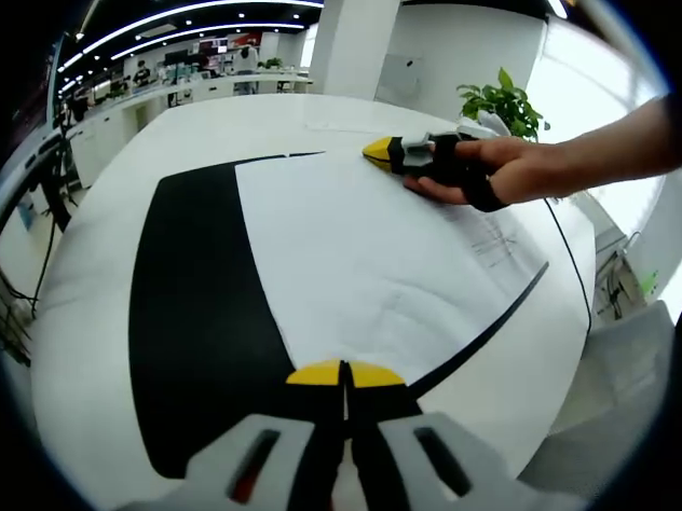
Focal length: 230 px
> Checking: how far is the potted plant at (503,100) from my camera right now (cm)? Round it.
53 cm.
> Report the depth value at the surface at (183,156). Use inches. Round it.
Its depth is about 11 in.
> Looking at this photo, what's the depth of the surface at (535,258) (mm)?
Roughly 226 mm.
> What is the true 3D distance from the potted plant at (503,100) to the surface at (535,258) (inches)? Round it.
Best guess: 29 in.
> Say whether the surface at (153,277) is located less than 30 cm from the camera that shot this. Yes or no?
Yes
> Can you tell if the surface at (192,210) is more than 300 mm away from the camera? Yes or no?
No
